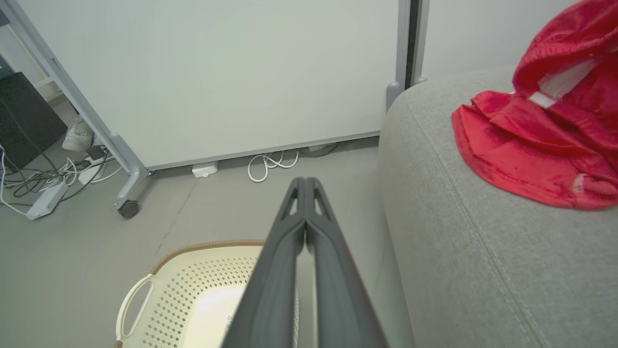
Query: Checking: how far is point (61, 73) from my camera right now? Answer in cm. No need to be exact. Write numbers in words.
Result: sixty-six centimetres
Query: Estimate depth: the seat at (473, 251). Answer in cm. No need to be exact. Write numbers in words.
Result: twenty centimetres
Query: Is point (54, 184) less than 200 centimetres away from where the picture was taken?
Result: yes
Query: Checking: how far is point (134, 199) from my camera right now? Answer in cm. No need to be exact. Write numbers in words.
Result: eighty-eight centimetres
Query: I'd like to know the distance between point (238, 149) and the seat at (473, 251). Answer in cm. No need to be exact. Write numbers in words.
Result: seventy-seven centimetres
Query: Is point (238, 149) located more distant from the camera compared to point (180, 75)?
Result: yes
